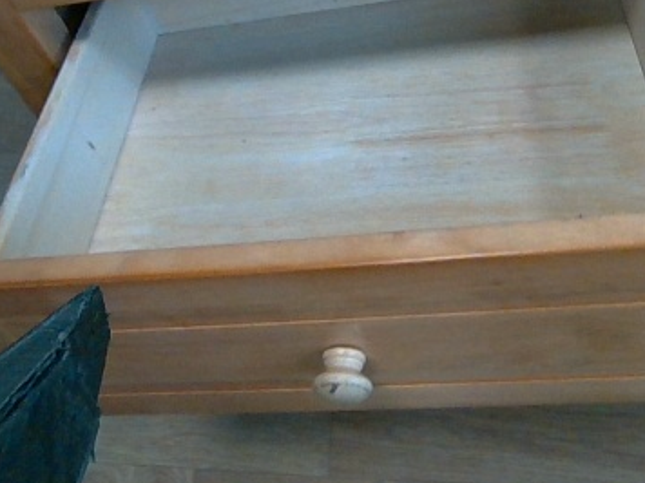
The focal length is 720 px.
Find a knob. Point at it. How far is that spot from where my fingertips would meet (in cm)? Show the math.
Where the fingertips would meet: at (387, 304), depth: about 10.0 cm
Knob: at (345, 371), depth: about 30.3 cm
Ahead = object depth - fingertip depth = 30.3 - 10.0 = 20.3 cm
Right of the fingertips: about -0.2 cm
Down from the fingertips: about 7.4 cm
Total distance = sqrt(ahead^2 + right^2 + down^2) = sqrt(20.3^2 + (-0.2)^2 + 7.4^2) = 21.6 cm
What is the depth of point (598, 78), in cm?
42.9
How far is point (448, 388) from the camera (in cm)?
33.7
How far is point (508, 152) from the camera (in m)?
0.41
